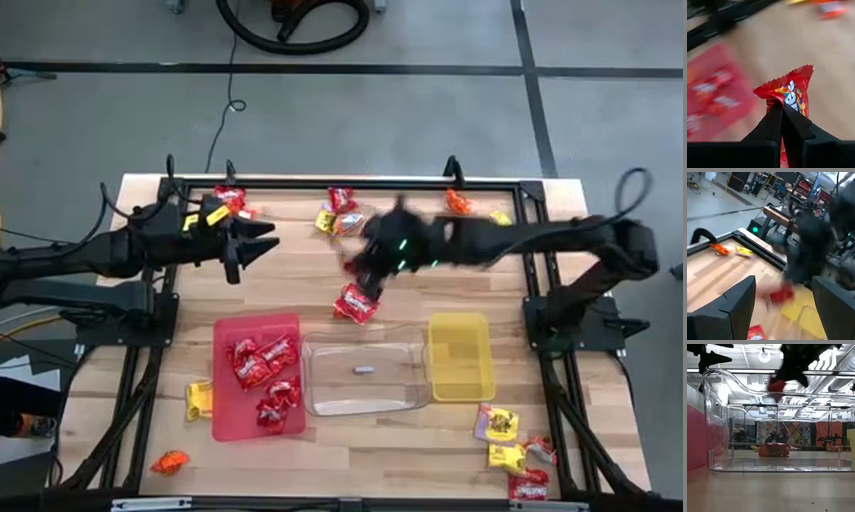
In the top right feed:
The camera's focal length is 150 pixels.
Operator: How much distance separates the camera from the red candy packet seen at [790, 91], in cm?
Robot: approx. 12.1 centimeters
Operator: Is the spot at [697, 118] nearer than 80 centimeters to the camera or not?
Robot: yes
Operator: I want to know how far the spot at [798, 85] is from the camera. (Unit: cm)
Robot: approx. 12.8 centimeters
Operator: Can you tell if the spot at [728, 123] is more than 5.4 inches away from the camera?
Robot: yes
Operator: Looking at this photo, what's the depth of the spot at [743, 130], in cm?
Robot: approx. 32.7 centimeters
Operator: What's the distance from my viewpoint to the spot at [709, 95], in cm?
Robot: approx. 35.7 centimeters
